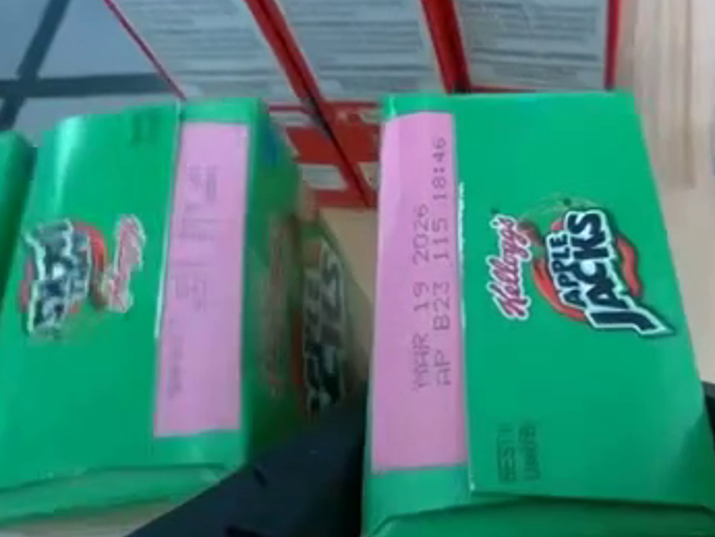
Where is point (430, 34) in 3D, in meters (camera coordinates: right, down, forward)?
(0.019, -0.058, 0.167)

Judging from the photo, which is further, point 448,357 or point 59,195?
point 59,195

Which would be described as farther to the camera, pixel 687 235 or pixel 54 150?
pixel 687 235

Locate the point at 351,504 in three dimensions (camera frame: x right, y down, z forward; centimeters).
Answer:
(0.0, 2.8, 7.8)

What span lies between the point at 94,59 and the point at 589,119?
6.171 feet

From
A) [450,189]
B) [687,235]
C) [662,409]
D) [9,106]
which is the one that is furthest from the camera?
[9,106]

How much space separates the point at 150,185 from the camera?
0.116 meters

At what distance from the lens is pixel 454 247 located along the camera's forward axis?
0.092 metres

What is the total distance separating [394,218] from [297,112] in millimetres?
125

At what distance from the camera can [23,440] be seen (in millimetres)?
99

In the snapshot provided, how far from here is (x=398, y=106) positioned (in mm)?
108

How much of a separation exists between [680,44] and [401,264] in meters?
0.428

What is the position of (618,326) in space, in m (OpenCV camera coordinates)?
(0.034, 0.008, 0.083)

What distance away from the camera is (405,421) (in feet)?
0.265

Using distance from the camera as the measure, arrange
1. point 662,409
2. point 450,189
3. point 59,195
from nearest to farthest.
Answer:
point 662,409, point 450,189, point 59,195

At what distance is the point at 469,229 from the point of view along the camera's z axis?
0.094 meters

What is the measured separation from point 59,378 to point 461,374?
59 mm

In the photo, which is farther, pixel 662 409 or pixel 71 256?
pixel 71 256

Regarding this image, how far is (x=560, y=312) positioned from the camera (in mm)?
85

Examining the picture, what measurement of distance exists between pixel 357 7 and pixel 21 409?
117 millimetres

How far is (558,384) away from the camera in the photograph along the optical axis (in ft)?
0.262

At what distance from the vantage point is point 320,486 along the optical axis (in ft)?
0.230
